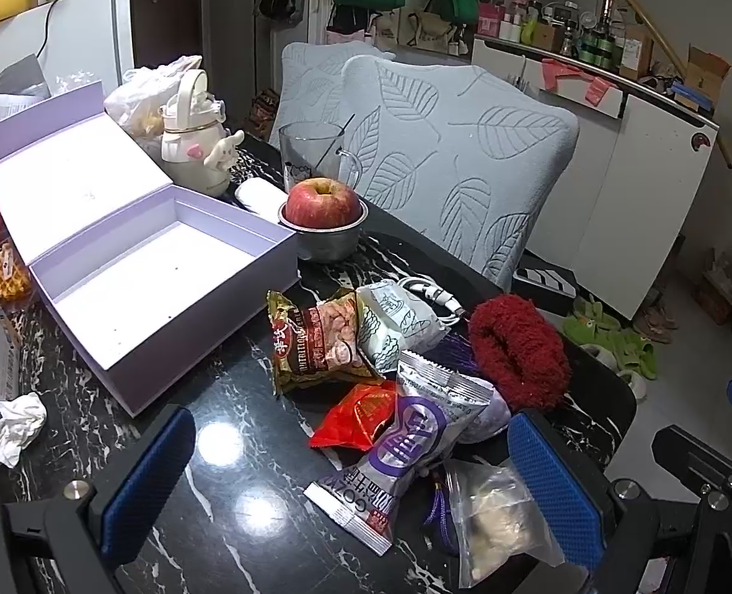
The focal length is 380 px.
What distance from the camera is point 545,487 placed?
83 millimetres

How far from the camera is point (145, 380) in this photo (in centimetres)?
25.2

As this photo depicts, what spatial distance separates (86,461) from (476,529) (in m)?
0.28

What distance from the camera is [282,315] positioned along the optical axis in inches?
10.98

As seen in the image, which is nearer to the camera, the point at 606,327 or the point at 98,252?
the point at 98,252

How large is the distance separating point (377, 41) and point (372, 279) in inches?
80.53

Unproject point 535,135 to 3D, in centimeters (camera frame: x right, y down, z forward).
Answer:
(23.2, -21.9, 44.8)

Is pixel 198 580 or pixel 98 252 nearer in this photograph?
pixel 198 580

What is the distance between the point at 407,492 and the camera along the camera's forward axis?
0.23 meters

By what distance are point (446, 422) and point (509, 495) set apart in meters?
0.07

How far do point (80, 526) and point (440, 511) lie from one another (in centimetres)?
21.4

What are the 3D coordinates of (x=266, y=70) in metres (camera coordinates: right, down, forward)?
(-0.774, -1.816, 2.586)

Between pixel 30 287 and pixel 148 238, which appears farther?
pixel 148 238

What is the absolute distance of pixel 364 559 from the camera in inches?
7.74

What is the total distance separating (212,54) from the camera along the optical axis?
9.782 ft

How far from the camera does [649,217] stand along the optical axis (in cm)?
118.9

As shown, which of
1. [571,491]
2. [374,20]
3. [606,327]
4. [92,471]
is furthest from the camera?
[374,20]

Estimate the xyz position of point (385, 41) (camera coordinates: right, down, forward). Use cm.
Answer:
(13.3, -152.0, 189.8)

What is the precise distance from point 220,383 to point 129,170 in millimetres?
331

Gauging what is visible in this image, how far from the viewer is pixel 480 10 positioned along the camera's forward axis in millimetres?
1361

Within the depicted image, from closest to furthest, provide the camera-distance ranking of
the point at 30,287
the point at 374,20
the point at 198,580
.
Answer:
the point at 198,580 < the point at 30,287 < the point at 374,20

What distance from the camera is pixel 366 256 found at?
43.8 cm

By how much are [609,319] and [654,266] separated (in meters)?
0.32
